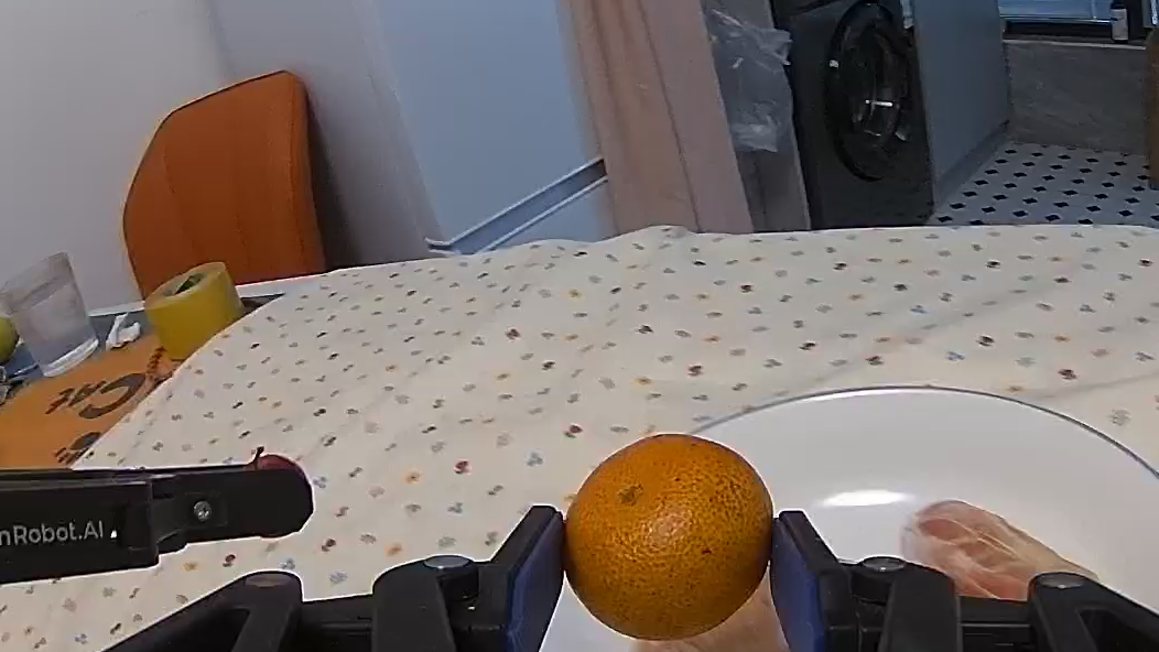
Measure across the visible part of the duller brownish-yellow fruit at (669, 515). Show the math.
Real size ~ 3.7 cm
Edges: (665, 639), (672, 435)
Size in pixels = sqrt((672 - 665)**2 + (639 - 435)**2) = 204 px
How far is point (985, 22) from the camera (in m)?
2.345
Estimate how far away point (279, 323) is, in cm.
58.4
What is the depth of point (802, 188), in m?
1.717
